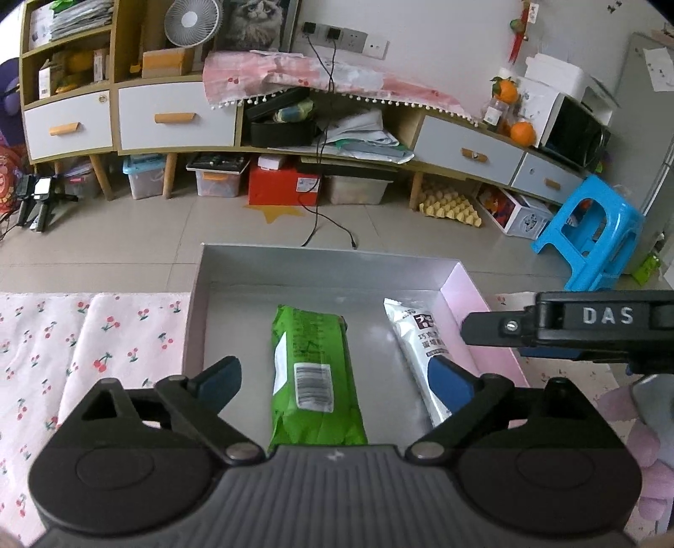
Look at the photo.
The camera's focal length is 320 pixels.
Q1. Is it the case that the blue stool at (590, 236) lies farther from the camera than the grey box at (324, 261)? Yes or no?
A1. Yes

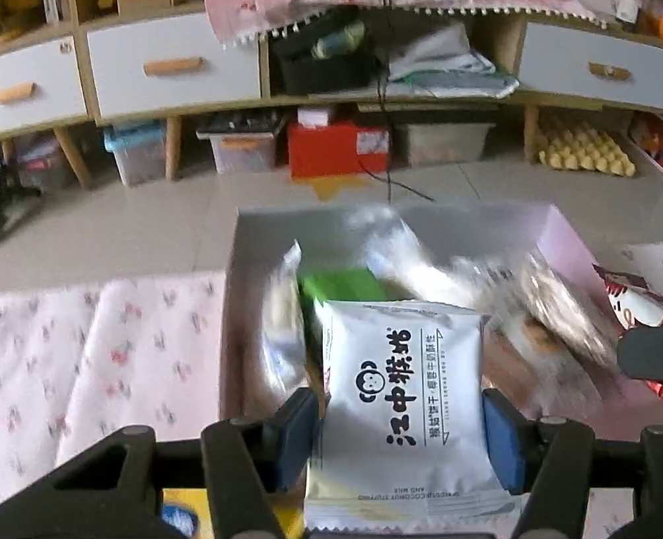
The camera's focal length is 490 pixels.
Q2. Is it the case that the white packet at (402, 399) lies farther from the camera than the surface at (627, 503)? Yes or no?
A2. No

